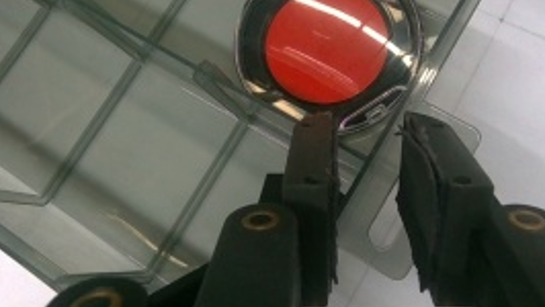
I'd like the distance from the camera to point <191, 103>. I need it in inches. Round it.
Close to 6 in.

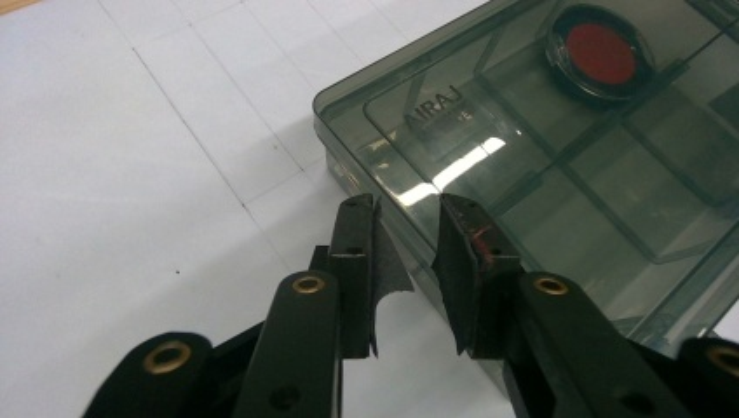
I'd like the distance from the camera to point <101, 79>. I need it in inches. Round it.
Close to 7 in.

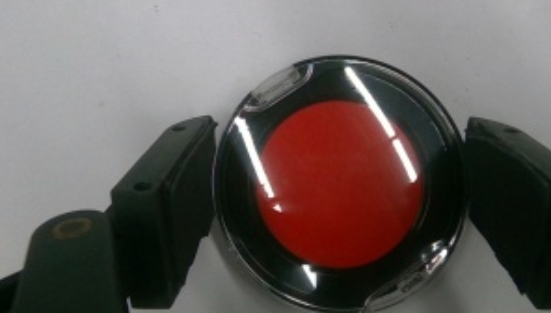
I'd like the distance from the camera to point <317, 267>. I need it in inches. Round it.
Close to 4 in.

